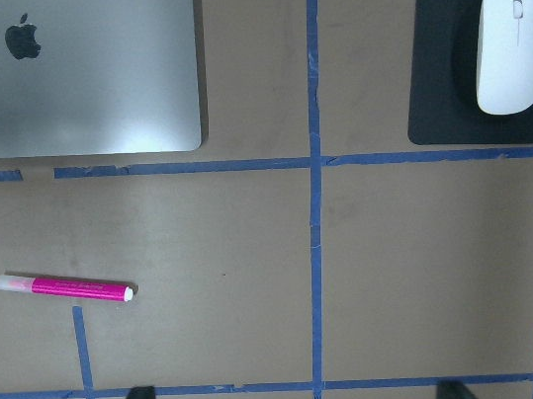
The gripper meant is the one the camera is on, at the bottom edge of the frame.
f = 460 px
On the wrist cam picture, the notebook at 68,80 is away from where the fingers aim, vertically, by 16.7 centimeters up.
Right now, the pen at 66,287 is 35.8 centimeters from the gripper tips.
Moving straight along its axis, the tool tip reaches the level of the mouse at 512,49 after 24.6 centimeters.
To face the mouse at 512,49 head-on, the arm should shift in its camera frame up.
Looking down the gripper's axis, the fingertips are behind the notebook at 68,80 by 26.7 centimeters.
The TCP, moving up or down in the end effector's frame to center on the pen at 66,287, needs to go 2.8 centimeters down.
